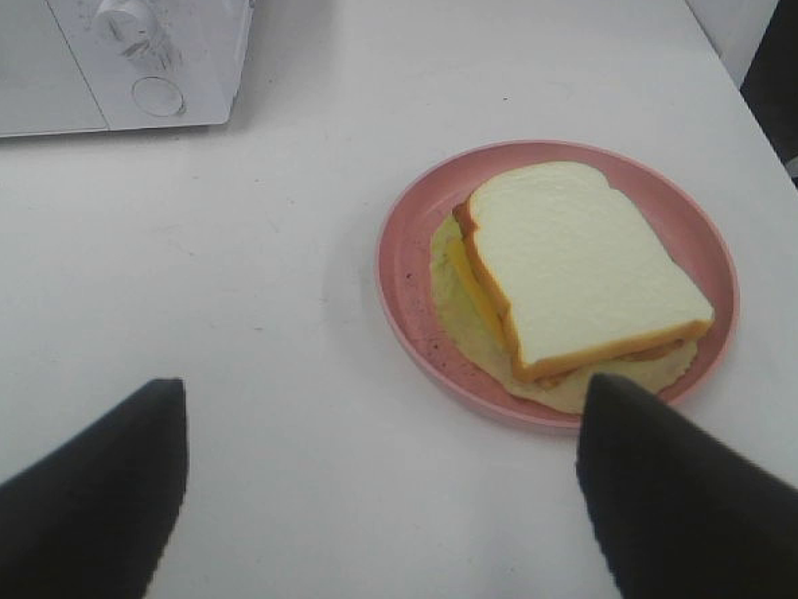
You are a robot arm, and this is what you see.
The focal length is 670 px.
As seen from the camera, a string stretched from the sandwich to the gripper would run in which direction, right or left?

left

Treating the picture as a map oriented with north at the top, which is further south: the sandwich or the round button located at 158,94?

the sandwich

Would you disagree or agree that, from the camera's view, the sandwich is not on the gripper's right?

disagree

